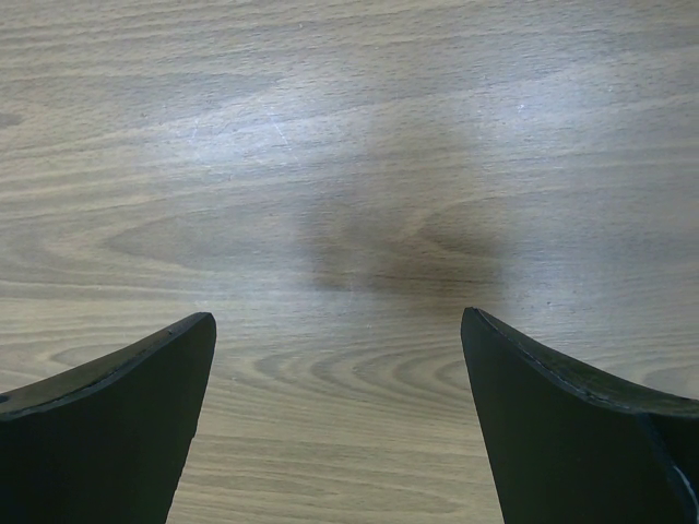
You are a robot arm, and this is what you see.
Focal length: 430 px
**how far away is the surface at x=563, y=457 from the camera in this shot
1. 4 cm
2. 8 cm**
2

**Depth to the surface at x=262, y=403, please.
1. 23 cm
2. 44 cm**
1

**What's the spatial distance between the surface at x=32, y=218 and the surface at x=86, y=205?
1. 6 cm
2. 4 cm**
2

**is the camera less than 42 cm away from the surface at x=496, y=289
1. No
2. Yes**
2

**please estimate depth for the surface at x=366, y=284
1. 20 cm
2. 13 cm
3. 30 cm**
1

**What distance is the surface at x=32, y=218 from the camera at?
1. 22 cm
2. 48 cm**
1

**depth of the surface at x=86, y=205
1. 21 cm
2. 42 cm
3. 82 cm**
1

